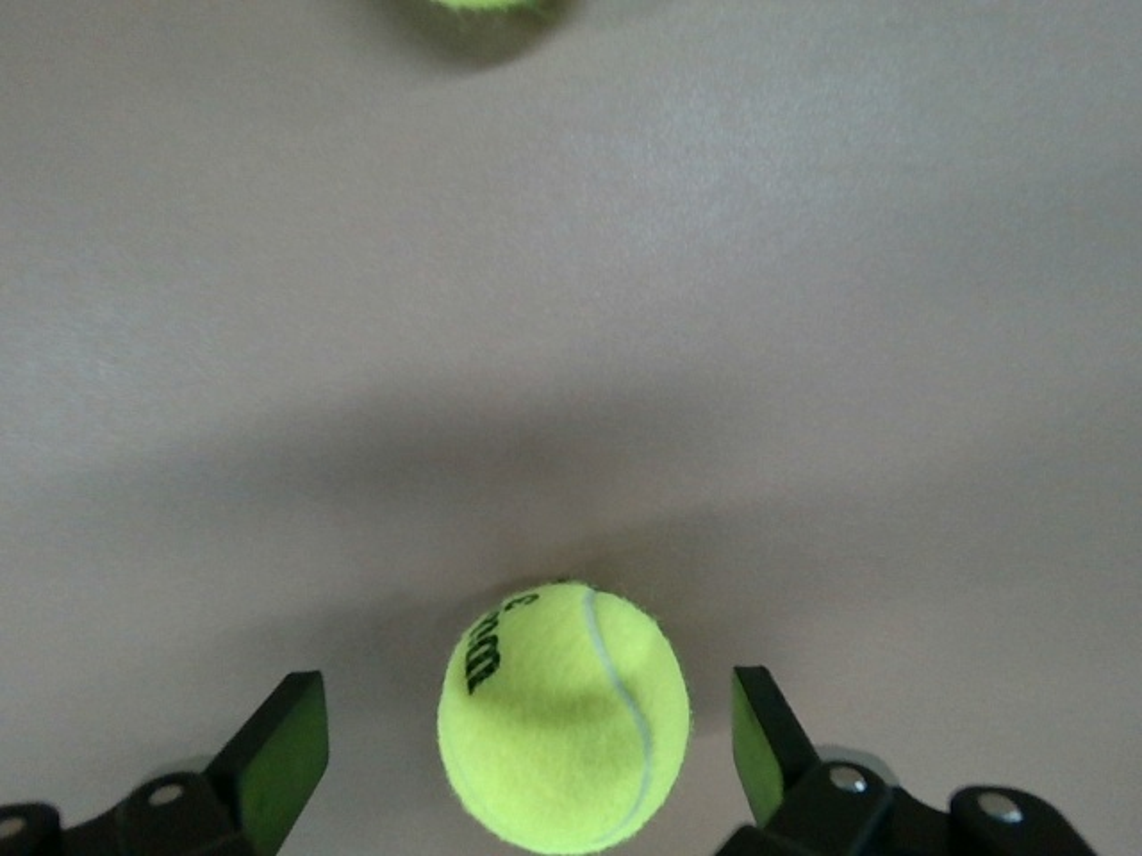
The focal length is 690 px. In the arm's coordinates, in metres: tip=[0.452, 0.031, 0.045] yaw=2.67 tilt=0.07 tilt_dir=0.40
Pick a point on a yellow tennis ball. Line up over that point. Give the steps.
Yellow tennis ball: pixel (564, 703)
Spot straight below the gripper: (529, 682)
Error right in the picture ~ 0.009 m
Error up in the picture ~ -0.004 m
Picture right, in the arm's axes = (cos(yaw), sin(yaw)) = (cos(2.67), sin(2.67)) = (-0.891, 0.454)
Picture up, in the arm's axes = (-sin(yaw), cos(yaw)) = (-0.454, -0.891)
Move = error right * picture right + error up * picture up = 0.009 * (-0.891, 0.454) + (-0.004) * (-0.454, -0.891) = (-0.006, 0.008) m
Target = tip + move = (0.452, 0.031) + (-0.006, 0.008) = (0.446, 0.039) m
Length of the move = sqrt((-0.006)**2 + 0.008**2) = 0.010 m
Lined up before the move (within 0.02 m)? 0.010 < 0.02, so yes
